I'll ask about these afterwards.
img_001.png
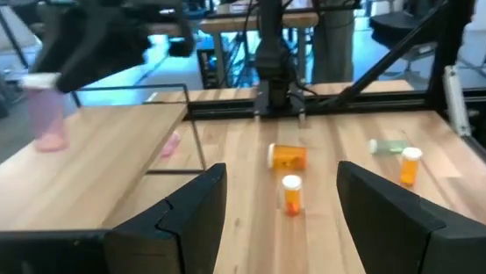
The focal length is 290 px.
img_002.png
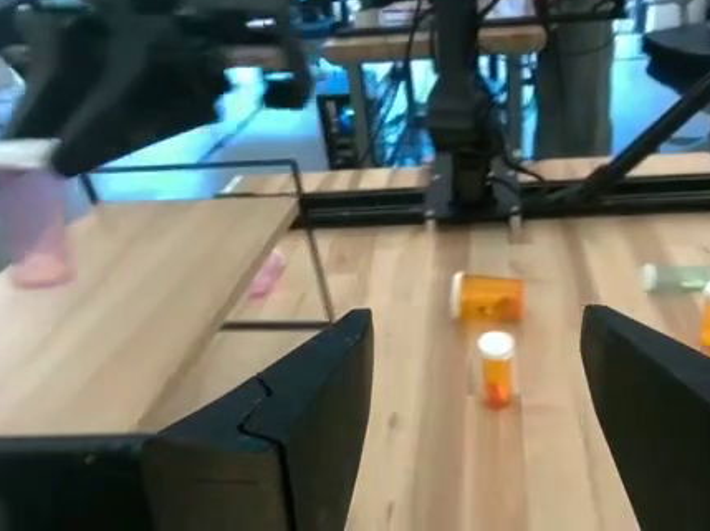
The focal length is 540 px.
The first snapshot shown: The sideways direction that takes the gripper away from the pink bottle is right.
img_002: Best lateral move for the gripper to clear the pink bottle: right.
